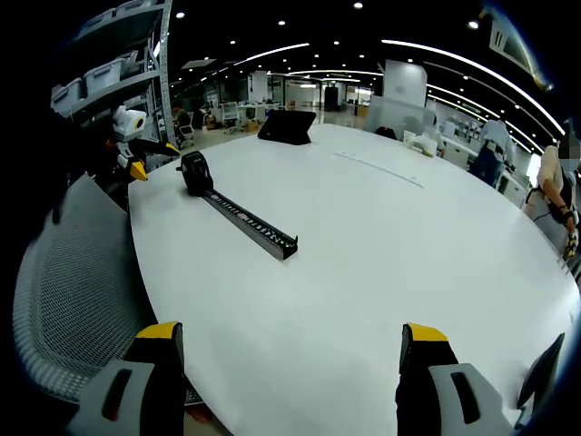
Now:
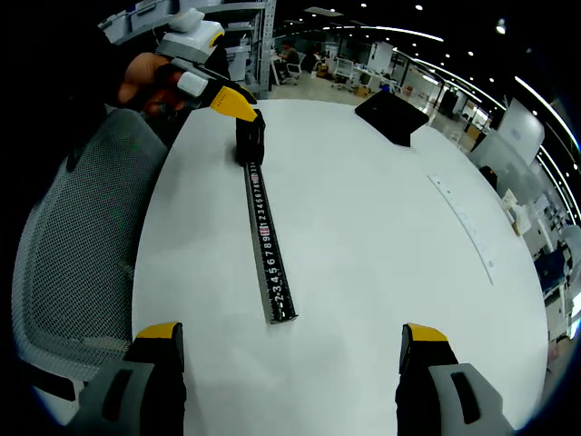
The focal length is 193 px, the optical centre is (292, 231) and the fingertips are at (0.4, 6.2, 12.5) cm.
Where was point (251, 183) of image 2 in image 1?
[213, 201]
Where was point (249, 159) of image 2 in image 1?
[203, 188]
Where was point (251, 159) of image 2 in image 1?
[204, 190]
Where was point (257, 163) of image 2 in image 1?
[210, 189]
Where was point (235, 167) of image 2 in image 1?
[194, 199]
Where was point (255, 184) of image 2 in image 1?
[217, 199]
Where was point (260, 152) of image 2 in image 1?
[209, 182]
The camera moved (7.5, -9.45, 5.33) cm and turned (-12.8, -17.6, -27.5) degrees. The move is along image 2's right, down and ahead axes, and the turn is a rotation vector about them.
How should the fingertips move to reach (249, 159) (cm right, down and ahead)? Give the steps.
Match in image 1: (203, 188)
Lens distortion: too large to triangulate
Depth by eye ~ 29.7 cm
Right of the camera ~ -7.2 cm
Down from the camera ~ -11.9 cm
Offset = (right, down, depth) - fingertips = (-7.2, -11.9, 29.7) - (0.4, 6.2, 12.5) = (-7.6, -18.1, 17.2) cm
Would closing now pinch that exact spot? no
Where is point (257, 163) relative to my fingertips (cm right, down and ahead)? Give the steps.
Match in image 1: (210, 189)
Lens distortion: too large to triangulate
Depth by eye ~ 30.0 cm
Right of the camera ~ -5.8 cm
Down from the camera ~ -11.1 cm
Offset = (right, down, depth) - fingertips = (-5.8, -11.1, 30.0) - (0.4, 6.2, 12.5) = (-6.2, -17.3, 17.5) cm
Would closing now pinch that exact spot? no
